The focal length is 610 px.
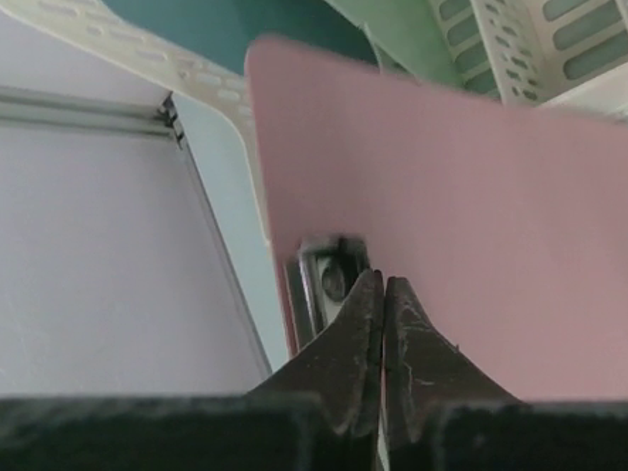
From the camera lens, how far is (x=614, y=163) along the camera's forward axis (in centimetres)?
33.3

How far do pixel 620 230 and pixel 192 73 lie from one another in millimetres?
349

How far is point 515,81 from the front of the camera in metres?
0.367

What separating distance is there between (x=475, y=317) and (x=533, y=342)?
0.127 ft

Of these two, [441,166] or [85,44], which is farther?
[85,44]

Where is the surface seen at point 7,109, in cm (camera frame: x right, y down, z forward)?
(-32.8, -13.7, 70.0)

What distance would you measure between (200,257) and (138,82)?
8.84 inches

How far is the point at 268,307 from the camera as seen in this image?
0.658m

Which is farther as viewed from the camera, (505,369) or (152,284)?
(152,284)

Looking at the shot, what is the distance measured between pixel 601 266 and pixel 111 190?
59.9cm

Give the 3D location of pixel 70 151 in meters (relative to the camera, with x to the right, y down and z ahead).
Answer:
(-0.280, -0.099, 0.747)

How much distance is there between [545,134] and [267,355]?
1.475 ft

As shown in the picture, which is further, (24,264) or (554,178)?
(24,264)

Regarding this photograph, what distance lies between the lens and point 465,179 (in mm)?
245

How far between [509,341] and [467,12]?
12.15 inches

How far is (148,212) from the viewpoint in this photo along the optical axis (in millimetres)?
770

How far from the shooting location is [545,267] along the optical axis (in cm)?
26.5

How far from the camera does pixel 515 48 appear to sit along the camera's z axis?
383 millimetres

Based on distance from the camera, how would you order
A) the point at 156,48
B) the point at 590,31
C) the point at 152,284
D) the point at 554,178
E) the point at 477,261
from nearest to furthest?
the point at 477,261 < the point at 554,178 < the point at 590,31 < the point at 156,48 < the point at 152,284

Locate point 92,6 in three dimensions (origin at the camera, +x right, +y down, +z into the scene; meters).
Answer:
(-0.163, -0.171, 0.470)

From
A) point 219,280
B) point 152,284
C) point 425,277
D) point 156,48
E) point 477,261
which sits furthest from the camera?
point 219,280

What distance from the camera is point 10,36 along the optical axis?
0.637 metres

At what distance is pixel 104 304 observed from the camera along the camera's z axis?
2.211 feet
